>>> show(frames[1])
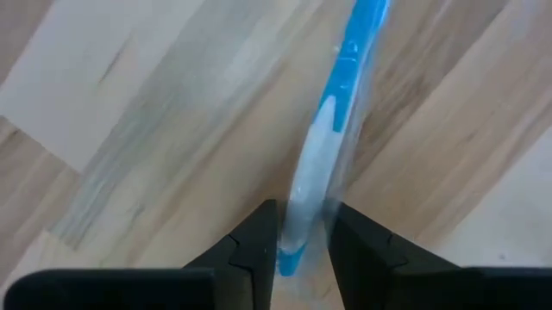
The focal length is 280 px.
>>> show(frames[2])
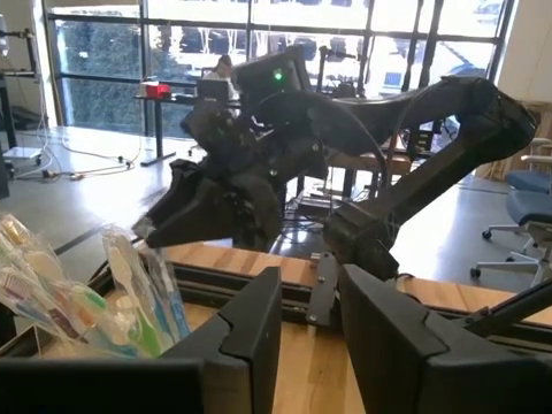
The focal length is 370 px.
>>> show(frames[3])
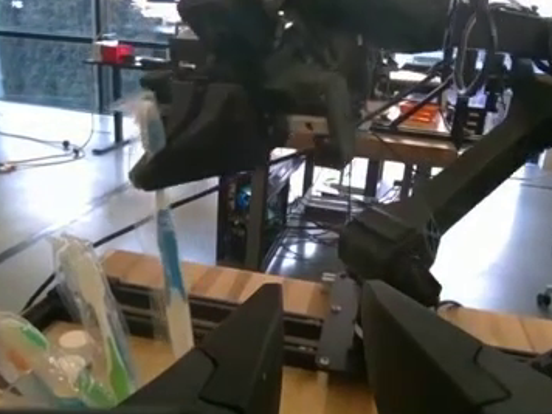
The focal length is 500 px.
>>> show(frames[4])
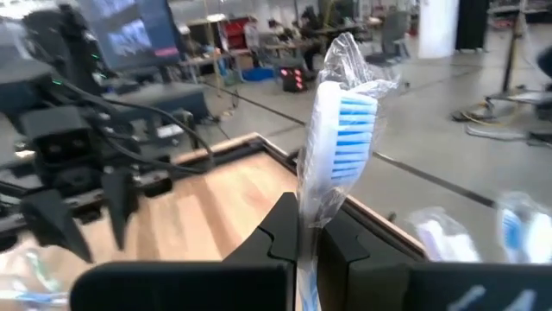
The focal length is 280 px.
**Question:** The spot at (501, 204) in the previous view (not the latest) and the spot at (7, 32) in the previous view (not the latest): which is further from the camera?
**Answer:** the spot at (7, 32) in the previous view (not the latest)

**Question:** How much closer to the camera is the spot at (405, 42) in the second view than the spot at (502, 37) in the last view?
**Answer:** 1.495 metres

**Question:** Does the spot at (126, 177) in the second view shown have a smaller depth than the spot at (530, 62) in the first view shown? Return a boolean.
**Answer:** false

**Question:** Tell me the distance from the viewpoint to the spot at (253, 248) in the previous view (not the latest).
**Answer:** 2.109 metres

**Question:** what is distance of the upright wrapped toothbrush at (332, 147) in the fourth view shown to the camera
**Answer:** 0.076 metres

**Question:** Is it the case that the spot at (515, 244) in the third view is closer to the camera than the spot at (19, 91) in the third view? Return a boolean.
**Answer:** true

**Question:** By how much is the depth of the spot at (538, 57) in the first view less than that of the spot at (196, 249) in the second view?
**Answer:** 0.592 metres

